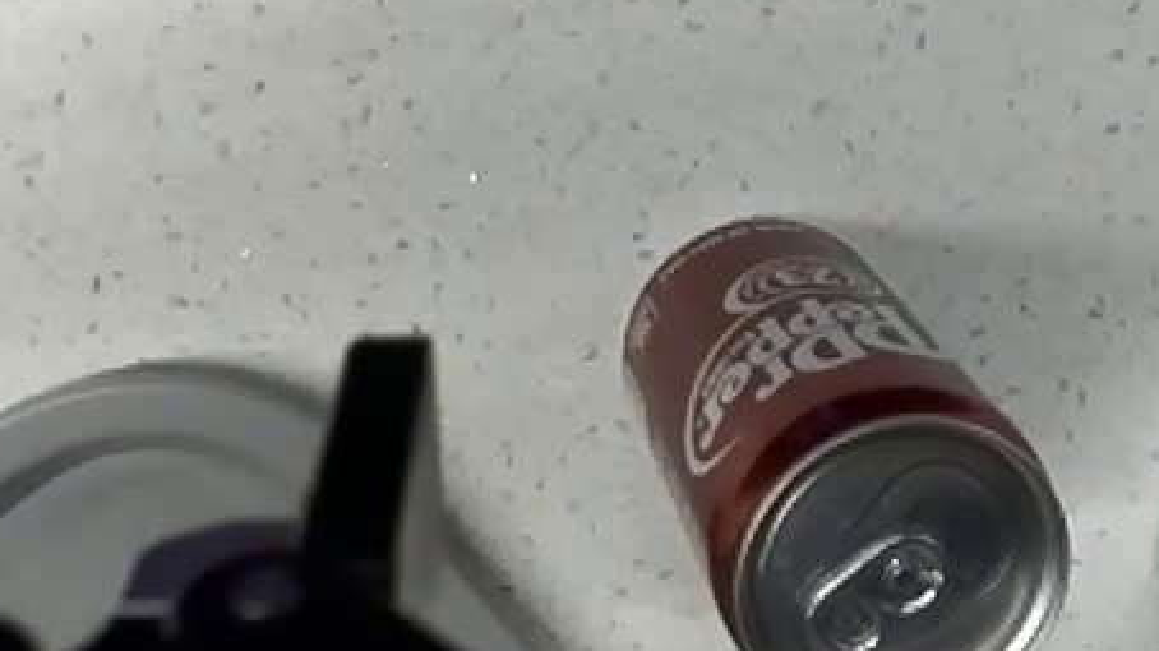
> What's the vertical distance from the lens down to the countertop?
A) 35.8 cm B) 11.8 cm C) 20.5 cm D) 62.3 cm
A)
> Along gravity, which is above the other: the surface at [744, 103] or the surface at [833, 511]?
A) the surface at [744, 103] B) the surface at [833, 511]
B)
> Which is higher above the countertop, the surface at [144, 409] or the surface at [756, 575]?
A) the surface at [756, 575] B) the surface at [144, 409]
A)
